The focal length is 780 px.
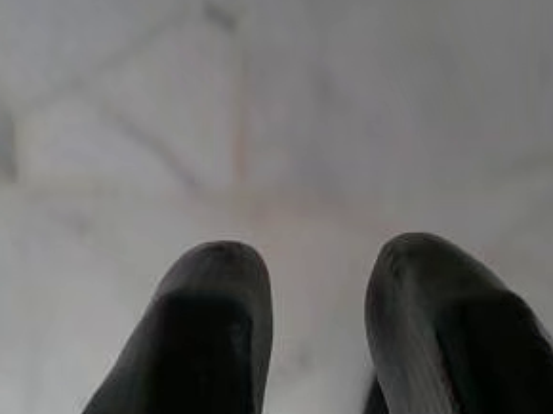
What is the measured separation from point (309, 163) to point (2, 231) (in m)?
0.289

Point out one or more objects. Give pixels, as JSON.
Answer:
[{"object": "floor", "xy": [27, 6]}]

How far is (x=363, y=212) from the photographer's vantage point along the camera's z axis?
698mm

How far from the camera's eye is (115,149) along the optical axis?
0.711 meters

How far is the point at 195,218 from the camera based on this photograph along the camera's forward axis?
0.703m

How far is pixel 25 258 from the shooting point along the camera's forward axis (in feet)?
2.318

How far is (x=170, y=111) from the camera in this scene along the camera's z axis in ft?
2.340

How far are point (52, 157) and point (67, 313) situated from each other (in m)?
0.145

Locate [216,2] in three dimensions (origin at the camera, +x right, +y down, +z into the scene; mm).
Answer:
(-57, -193, 733)

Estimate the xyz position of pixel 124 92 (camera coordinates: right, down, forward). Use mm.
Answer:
(-141, -106, 718)

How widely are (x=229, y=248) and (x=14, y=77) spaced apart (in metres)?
0.695

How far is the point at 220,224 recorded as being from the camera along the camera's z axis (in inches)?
27.64

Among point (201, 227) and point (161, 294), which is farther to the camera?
point (201, 227)

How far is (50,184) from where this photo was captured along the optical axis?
0.711m

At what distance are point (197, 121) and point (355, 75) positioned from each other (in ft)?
0.496

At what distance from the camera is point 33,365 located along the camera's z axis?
70.1cm
